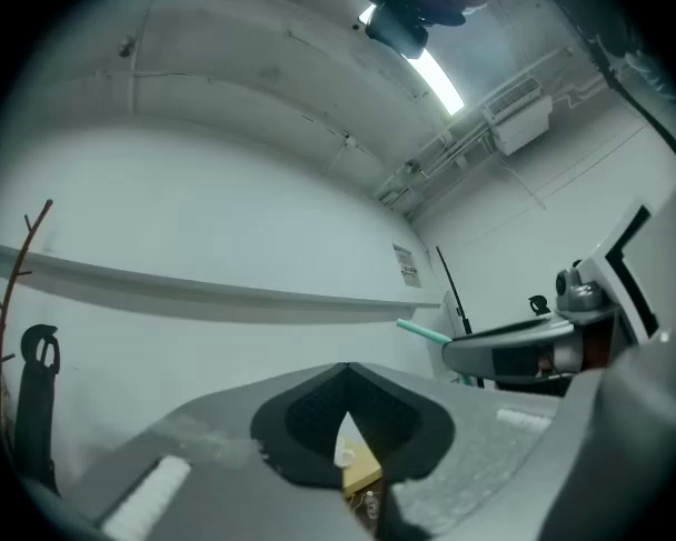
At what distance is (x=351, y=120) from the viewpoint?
1.477 metres

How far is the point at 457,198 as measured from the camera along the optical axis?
6.811ft

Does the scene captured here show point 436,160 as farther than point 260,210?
Yes

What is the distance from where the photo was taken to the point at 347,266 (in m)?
1.294

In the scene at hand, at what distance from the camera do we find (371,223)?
1.857 meters

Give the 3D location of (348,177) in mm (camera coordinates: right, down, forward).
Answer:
(136, -1223, 2031)

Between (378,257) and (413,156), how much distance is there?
153.1 cm

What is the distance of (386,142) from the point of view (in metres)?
1.722

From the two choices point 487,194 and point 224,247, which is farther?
point 487,194

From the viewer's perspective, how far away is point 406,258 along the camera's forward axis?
205.0 cm

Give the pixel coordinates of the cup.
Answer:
(345, 452)

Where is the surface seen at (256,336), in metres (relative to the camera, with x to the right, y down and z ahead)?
(-0.450, 0.360, 0.834)

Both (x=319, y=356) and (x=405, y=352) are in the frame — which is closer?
(x=319, y=356)

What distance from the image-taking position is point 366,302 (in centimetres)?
131.7

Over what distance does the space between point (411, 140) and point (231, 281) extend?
2.410 meters

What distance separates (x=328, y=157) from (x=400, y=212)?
1.466 metres

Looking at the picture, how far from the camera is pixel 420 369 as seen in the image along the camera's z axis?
144.9 cm

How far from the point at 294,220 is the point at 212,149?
0.993 metres
